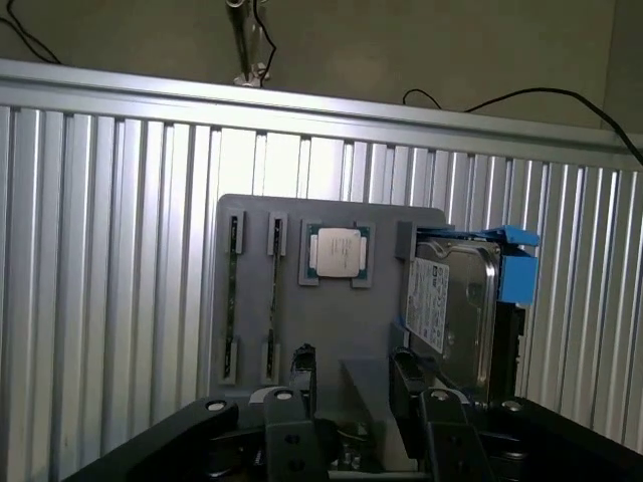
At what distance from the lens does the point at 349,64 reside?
1157 mm

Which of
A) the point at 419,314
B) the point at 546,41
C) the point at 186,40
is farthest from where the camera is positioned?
the point at 546,41

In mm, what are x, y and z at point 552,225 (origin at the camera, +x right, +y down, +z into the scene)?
(232, -20, 394)

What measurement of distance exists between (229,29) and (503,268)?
1138mm

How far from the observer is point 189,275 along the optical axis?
344 millimetres

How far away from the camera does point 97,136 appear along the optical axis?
32.8cm

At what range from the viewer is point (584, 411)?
0.406 m

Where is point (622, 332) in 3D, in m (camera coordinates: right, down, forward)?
(0.316, 0.092, 0.410)

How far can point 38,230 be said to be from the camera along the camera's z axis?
0.325 metres

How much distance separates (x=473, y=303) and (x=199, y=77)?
1082mm

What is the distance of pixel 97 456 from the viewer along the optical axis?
33.4 cm

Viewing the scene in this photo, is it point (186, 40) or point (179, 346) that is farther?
point (186, 40)

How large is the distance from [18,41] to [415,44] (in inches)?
42.78

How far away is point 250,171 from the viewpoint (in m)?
0.349

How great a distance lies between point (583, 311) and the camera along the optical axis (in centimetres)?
40.3

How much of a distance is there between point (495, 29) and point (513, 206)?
1114 millimetres

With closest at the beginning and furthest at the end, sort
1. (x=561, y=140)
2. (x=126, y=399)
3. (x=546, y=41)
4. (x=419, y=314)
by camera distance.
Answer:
(x=419, y=314)
(x=126, y=399)
(x=561, y=140)
(x=546, y=41)

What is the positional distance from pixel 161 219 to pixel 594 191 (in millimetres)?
423

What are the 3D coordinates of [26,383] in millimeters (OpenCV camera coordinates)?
(-245, 115, 325)

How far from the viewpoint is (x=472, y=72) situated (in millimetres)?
1219

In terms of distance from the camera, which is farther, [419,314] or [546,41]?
[546,41]

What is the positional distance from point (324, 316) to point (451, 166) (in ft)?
0.613

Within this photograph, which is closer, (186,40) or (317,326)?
(317,326)
